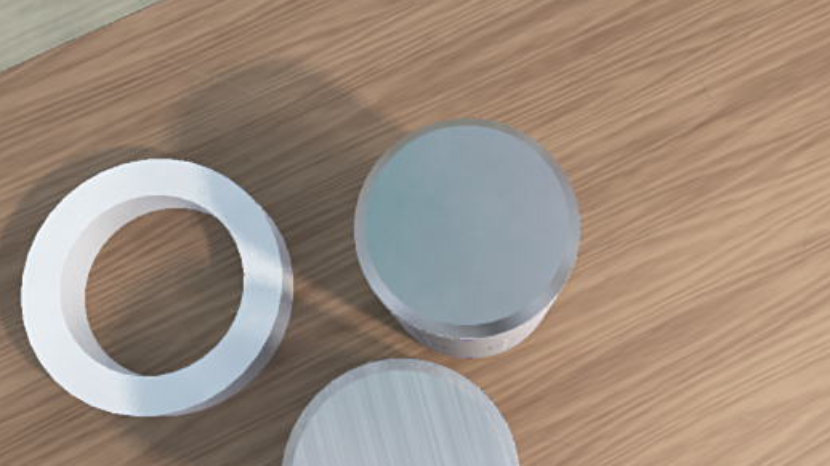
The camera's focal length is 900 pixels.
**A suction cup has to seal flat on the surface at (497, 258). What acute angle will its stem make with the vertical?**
0 deg

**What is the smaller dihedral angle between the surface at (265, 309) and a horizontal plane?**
0 deg

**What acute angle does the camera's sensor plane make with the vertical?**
78 deg

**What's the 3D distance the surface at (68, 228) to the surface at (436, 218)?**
18.1 cm

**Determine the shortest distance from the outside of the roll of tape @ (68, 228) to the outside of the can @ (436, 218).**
4.1 cm

